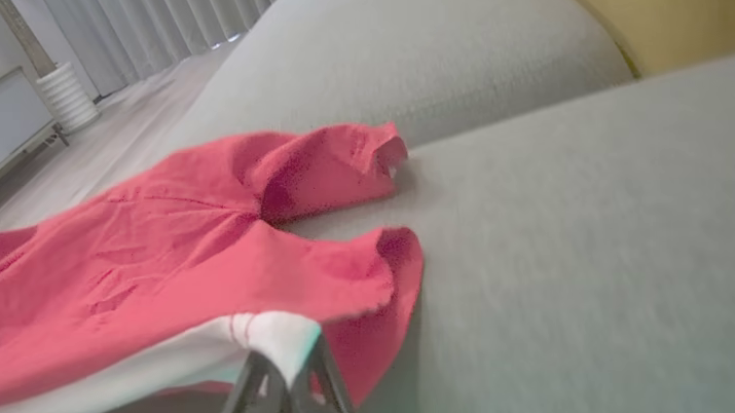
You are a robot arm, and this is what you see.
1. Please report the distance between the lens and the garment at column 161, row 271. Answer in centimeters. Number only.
23.6
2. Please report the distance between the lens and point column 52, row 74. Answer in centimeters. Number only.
305.6
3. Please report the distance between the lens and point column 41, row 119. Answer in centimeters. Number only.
280.7
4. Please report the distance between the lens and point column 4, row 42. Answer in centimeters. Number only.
308.4
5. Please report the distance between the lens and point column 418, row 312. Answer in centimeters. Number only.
19.3
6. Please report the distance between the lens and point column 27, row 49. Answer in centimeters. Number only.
305.3
